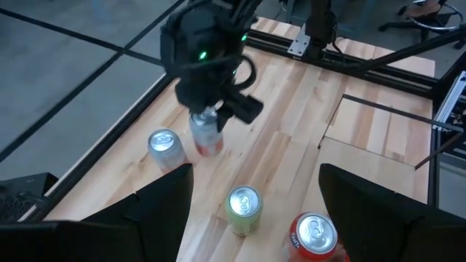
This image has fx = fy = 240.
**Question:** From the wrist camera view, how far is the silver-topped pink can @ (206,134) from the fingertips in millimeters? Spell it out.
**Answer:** three hundred sixty-four millimetres

